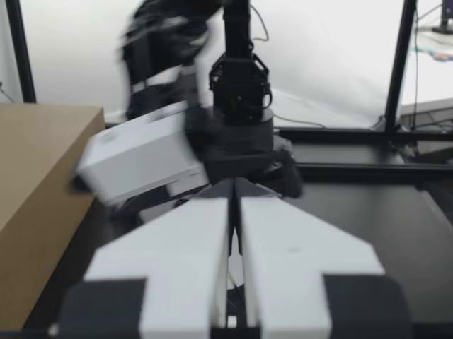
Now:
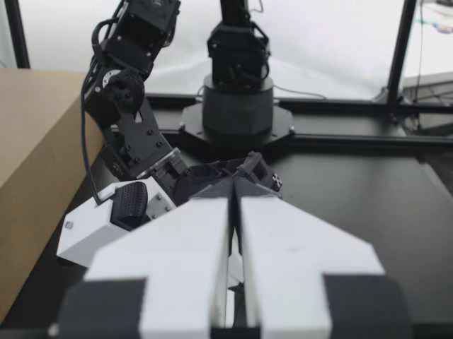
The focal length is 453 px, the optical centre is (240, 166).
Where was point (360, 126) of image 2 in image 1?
[359, 154]
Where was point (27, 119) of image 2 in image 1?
[34, 153]
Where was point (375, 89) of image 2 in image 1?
[373, 117]
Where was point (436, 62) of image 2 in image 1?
[432, 90]
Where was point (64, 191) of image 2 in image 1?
[69, 223]
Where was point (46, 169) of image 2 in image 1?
[52, 202]
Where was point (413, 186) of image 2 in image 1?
[412, 214]
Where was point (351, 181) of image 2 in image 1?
[351, 209]
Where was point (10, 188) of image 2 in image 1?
[19, 222]
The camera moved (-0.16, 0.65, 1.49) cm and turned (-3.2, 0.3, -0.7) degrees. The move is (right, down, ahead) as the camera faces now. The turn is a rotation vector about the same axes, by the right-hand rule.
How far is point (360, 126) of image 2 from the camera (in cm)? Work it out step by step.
Match in image 1: (359, 154)
Lens distortion: small
Without the rotation = (359, 154) rotated by (3.2, -0.3, 0.7) degrees = (357, 130)
Parallax in y = 130 − 126 = 4 px, too small to triangulate
Depth ≈ 83.4 cm
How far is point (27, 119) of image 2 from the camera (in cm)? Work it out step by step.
Match in image 1: (34, 153)
Lens distortion: small
Without the rotation = (34, 153) rotated by (3.2, -0.3, 0.7) degrees = (31, 125)
Parallax in y = 125 − 119 = 6 px, too small to triangulate
Depth ≈ 54.5 cm
